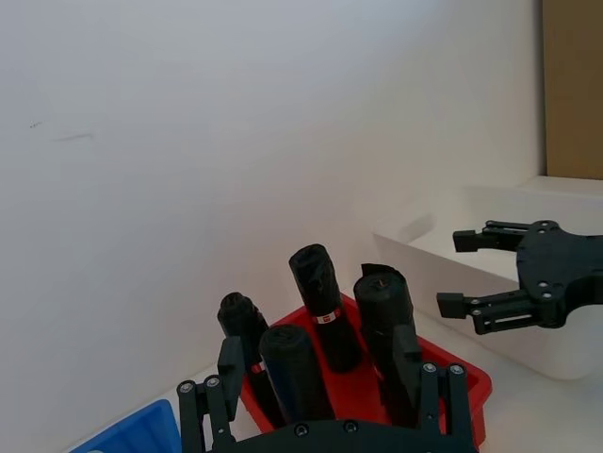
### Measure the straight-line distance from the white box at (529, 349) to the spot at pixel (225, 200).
About 39.3 centimetres.

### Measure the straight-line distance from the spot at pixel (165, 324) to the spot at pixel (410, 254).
About 33.6 centimetres.

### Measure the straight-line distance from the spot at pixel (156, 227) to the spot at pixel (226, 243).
About 9.6 centimetres.

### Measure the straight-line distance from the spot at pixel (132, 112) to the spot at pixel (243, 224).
About 19.9 centimetres.

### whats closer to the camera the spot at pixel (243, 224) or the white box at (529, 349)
The white box at (529, 349) is nearer the lens.

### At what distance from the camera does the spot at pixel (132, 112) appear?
43.7 centimetres, roughly.

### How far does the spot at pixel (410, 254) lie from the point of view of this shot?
That's 46.9 centimetres.

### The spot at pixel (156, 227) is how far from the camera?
47.2 centimetres, roughly.

